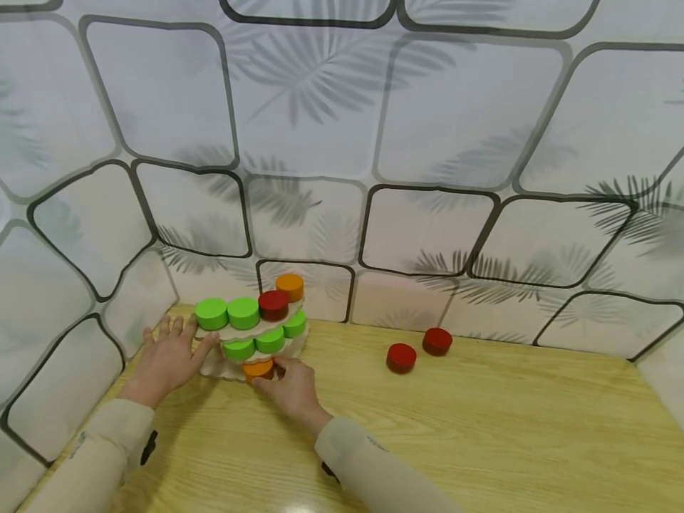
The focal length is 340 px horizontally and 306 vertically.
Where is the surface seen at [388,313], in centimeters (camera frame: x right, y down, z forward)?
(9.6, 13.3, 72.2)

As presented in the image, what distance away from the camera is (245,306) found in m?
0.576

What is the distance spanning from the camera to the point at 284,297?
2.003 feet

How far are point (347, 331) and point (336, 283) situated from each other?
0.438 ft

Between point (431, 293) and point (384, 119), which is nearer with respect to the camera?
point (384, 119)

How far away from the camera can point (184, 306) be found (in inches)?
29.65

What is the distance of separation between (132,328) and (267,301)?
0.271 metres

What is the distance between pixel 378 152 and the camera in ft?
1.550

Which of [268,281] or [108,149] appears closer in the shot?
[108,149]

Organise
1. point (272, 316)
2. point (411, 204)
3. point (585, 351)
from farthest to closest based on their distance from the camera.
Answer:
point (585, 351) > point (272, 316) > point (411, 204)

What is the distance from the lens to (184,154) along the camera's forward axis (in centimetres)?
49.2

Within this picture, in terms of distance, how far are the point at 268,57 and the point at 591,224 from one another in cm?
52.1

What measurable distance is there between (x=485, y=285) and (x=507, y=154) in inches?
11.11

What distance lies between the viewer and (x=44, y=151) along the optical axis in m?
0.403

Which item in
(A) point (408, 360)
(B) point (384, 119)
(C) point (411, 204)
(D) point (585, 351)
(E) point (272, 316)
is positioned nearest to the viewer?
(B) point (384, 119)

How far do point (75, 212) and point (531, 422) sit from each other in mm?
807

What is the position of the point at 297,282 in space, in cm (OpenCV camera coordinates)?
(-8.3, 5.4, 63.6)

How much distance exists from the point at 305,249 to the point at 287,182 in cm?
14.9

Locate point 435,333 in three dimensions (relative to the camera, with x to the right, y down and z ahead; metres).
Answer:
(0.186, 0.172, 0.702)

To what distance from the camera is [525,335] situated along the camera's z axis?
2.432 feet

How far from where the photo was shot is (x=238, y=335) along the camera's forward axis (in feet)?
1.864

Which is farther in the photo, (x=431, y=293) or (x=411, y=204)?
(x=431, y=293)

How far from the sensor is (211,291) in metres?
0.711
